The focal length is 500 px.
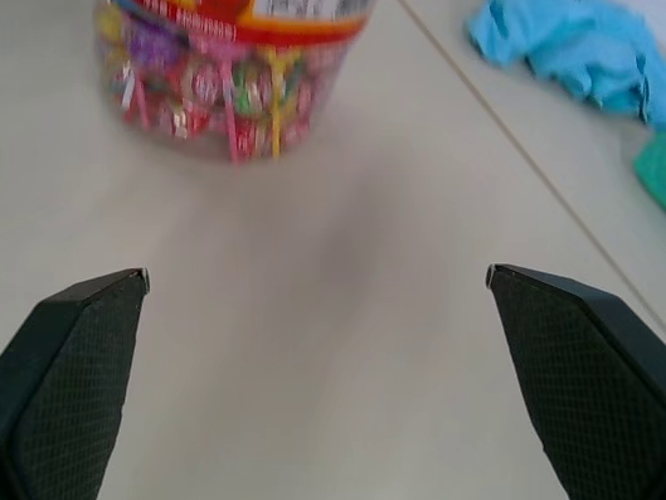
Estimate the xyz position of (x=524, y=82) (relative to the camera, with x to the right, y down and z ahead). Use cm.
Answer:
(15.2, -13.3, 40.4)

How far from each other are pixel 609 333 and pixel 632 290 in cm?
27.3

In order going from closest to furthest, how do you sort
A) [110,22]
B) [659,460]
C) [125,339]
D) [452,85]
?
[659,460] < [125,339] < [110,22] < [452,85]

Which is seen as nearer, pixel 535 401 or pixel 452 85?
pixel 535 401

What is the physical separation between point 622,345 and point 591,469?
0.019 meters

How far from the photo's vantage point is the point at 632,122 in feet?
1.423

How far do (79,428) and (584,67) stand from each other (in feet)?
1.504

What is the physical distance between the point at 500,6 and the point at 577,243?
223 mm

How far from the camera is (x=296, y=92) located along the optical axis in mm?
223

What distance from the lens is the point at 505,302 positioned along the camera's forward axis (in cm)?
10.1

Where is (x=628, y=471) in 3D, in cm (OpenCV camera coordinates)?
(3.7, 2.8, 6.5)

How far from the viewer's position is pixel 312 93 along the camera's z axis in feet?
0.760

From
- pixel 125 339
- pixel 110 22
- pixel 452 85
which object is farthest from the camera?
pixel 452 85

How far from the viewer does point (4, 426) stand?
0.053 meters

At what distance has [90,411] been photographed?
0.070 meters

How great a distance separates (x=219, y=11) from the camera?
0.593ft

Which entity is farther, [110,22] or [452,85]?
[452,85]

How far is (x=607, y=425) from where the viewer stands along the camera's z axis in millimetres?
68

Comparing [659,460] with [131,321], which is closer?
[659,460]

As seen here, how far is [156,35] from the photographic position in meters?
0.194

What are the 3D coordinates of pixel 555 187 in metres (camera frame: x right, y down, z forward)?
(0.145, -0.041, 0.334)

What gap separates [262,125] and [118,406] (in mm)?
170

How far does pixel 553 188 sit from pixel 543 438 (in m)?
0.280
